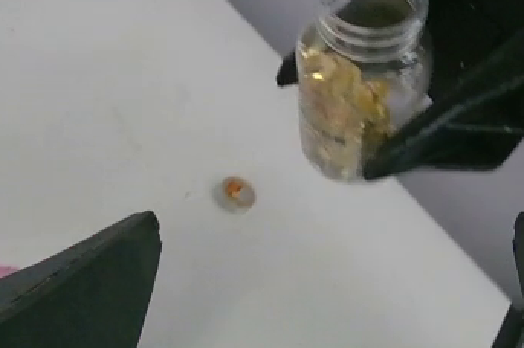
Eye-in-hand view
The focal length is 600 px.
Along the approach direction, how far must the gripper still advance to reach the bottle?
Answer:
2.9 inches
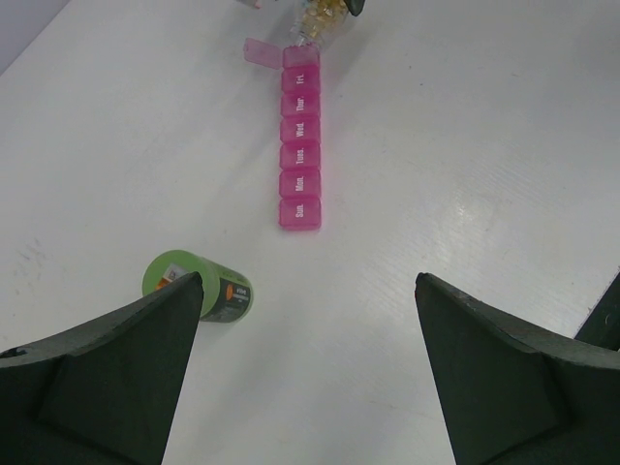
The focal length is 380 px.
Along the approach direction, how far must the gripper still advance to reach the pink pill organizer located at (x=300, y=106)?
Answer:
10.2 inches
